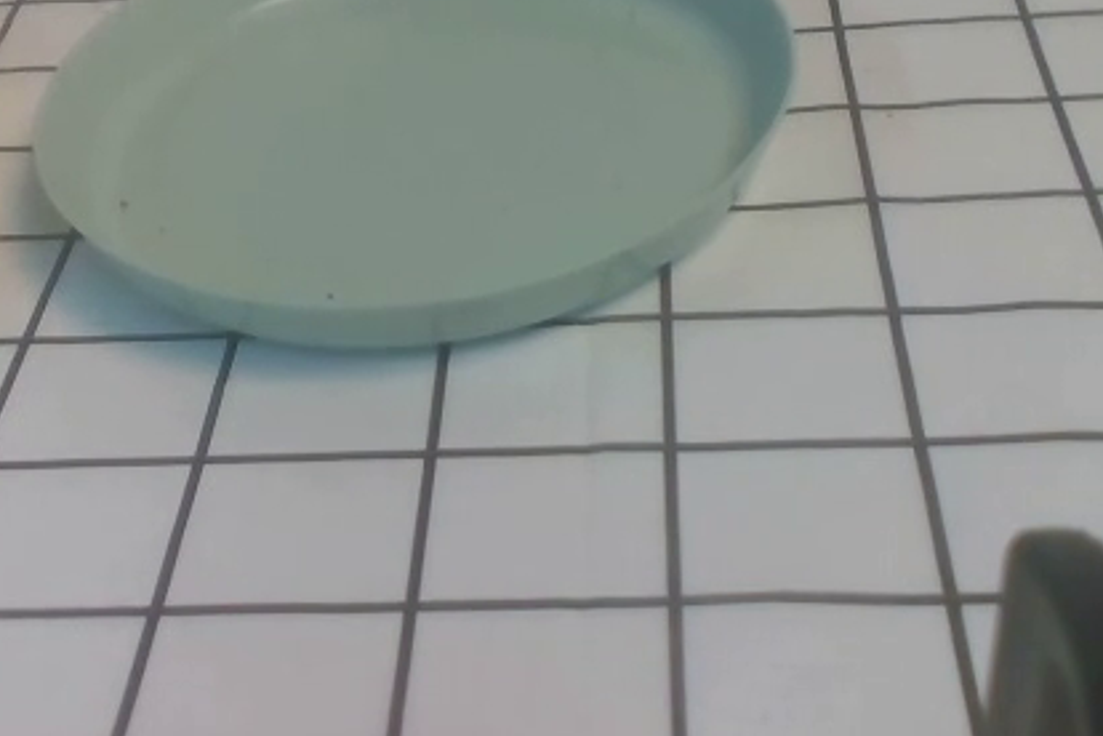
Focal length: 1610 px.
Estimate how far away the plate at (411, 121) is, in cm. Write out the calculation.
Actual size ≈ 18.4 cm
Edges: (39, 167), (790, 79)
Apparent size = √((790 − 39)² + (167 − 79)²) = 756 px
Distance from the camera = focal length × actual size ÷ apparent size = 1610 × 18.4 ÷ 756 = 39.2 cm
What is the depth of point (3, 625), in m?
0.305
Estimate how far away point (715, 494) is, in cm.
31.4
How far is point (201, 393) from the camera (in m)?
0.351
